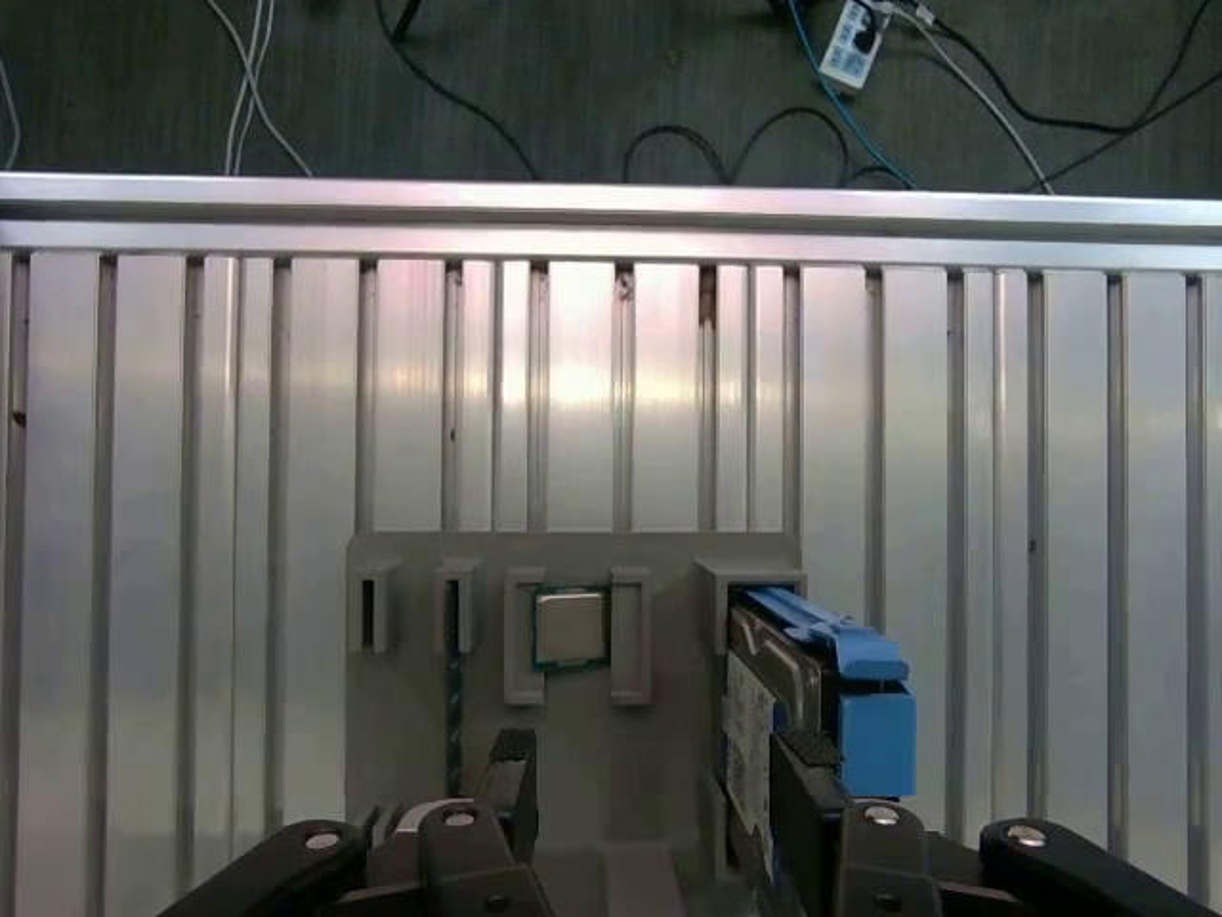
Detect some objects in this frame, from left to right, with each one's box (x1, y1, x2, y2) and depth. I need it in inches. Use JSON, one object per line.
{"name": "silver CPU chip", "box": [533, 590, 607, 669], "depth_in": 13.2}
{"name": "white power strip", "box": [819, 0, 890, 96], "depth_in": 47.4}

